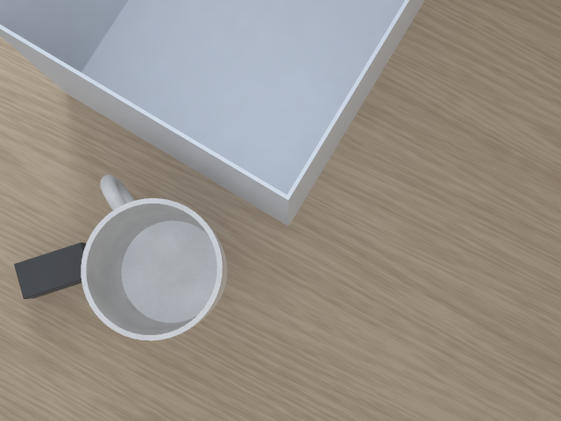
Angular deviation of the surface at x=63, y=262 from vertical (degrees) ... 90
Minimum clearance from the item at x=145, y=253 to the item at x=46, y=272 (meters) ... 0.013
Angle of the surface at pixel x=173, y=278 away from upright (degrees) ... 90
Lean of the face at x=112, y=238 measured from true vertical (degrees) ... 3
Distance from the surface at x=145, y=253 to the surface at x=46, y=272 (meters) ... 0.070
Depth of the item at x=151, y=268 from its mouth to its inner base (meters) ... 0.072
